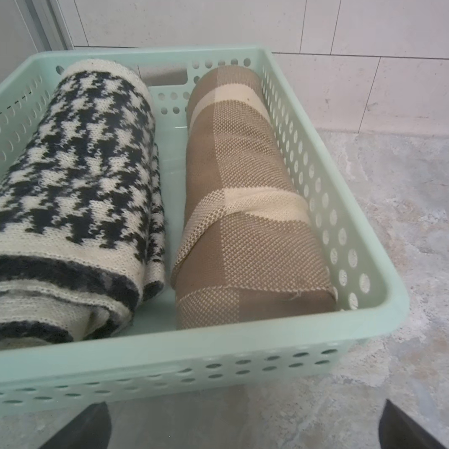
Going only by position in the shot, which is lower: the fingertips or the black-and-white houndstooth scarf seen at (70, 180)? The fingertips.
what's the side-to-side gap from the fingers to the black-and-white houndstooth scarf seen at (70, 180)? 11.1 cm to the left.
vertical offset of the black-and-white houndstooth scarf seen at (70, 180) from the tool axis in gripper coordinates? 4.4 cm up.
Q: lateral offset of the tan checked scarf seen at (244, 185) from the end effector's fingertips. 0.1 cm to the left.
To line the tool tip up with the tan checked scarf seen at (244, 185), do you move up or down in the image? Up.
